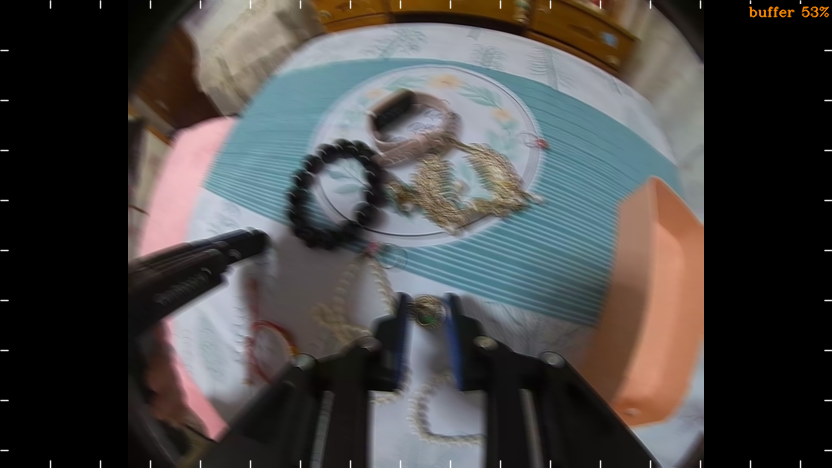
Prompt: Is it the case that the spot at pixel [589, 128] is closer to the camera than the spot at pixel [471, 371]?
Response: No

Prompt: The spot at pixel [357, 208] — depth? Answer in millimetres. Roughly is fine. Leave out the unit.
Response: 141

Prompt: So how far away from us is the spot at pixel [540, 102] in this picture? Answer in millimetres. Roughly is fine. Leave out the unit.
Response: 163

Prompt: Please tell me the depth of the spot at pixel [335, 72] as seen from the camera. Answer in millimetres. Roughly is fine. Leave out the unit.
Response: 205

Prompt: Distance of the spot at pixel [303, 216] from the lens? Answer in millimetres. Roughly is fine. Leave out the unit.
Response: 155

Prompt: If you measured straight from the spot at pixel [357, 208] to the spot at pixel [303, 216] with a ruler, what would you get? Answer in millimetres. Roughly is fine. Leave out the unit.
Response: 53

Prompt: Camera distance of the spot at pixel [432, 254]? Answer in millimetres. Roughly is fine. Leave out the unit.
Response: 142

